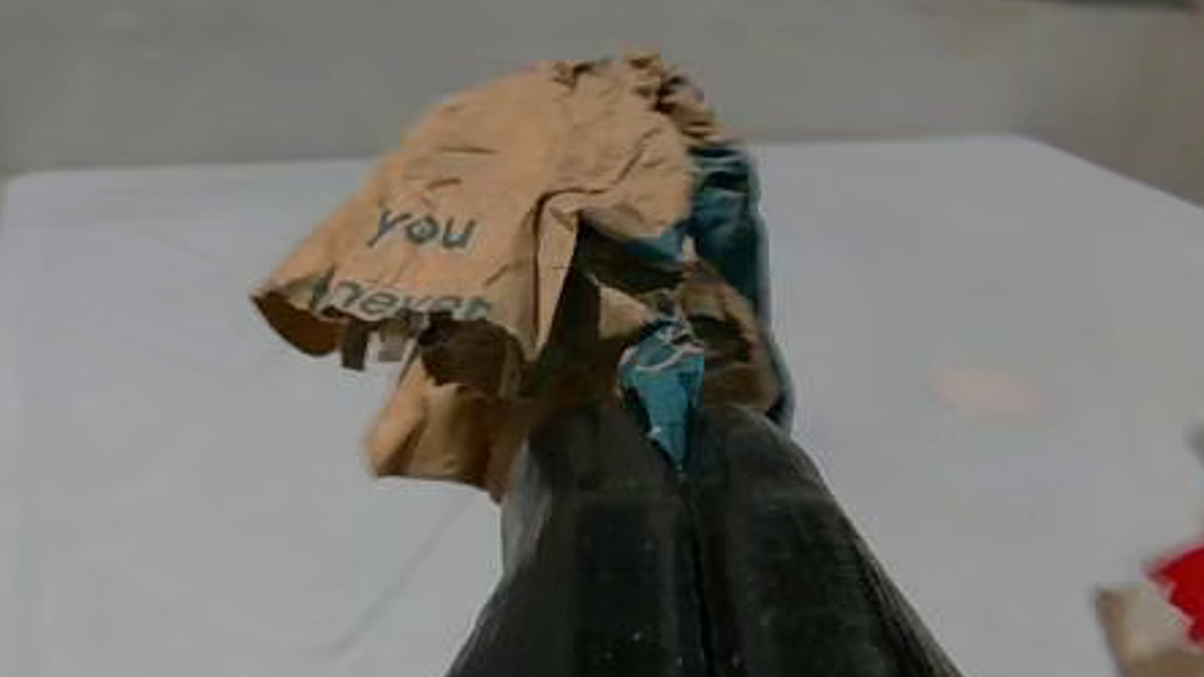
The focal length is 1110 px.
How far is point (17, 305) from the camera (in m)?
0.482
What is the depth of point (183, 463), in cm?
37.3
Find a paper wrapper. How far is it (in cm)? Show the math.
Position in the image: (509, 248)
Opposite edges: (302, 350), (685, 225)
Size in pixels = sqrt((685 - 302)^2 + (350 - 225)^2) = 403 px
Real size ≈ 4.4 cm
Depth = focal length * real size / size in pixels = 1110 * 4.4 / 403 = 12.1 cm
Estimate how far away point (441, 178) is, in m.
0.128
